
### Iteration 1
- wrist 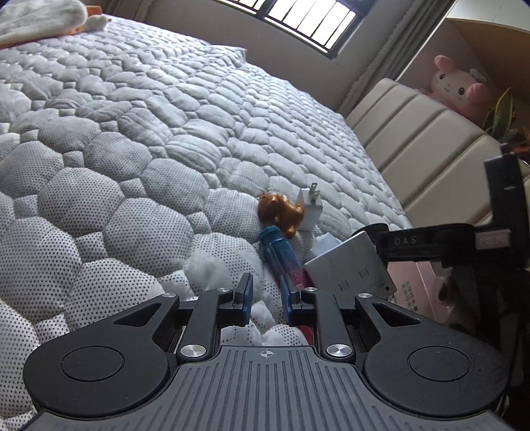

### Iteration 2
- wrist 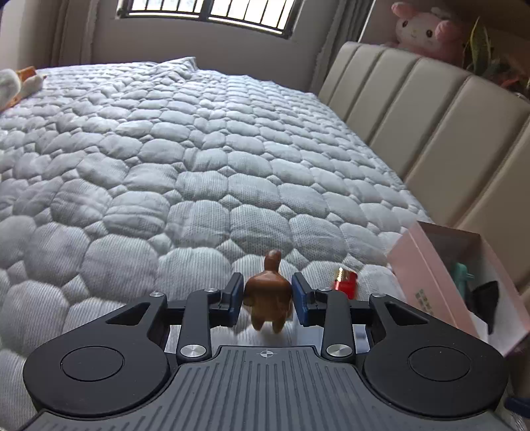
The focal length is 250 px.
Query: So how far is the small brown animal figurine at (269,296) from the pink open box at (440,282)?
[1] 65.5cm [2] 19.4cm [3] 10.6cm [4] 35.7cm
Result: 2
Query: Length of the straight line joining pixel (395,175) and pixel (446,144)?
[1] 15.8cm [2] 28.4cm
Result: 1
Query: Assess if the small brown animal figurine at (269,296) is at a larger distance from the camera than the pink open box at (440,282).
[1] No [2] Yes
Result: 1
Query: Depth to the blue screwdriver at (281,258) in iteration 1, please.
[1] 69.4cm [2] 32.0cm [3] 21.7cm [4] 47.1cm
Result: 3
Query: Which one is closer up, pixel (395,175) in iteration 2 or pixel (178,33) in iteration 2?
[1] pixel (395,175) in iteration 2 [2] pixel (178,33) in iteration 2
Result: 1
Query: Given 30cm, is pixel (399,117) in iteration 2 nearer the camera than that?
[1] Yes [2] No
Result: 2
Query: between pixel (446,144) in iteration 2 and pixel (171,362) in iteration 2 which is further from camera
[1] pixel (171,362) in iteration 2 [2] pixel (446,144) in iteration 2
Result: 2
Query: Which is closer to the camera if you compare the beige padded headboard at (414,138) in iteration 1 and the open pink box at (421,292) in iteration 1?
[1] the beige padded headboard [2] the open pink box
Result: 2
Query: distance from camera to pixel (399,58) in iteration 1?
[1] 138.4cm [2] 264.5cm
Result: 1
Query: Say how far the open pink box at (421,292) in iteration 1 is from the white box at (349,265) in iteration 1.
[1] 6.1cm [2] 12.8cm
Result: 2
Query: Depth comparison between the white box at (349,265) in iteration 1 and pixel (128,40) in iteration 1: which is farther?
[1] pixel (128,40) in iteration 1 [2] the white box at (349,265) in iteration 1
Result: 1
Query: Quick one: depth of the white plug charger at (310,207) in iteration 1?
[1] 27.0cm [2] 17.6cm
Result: 1
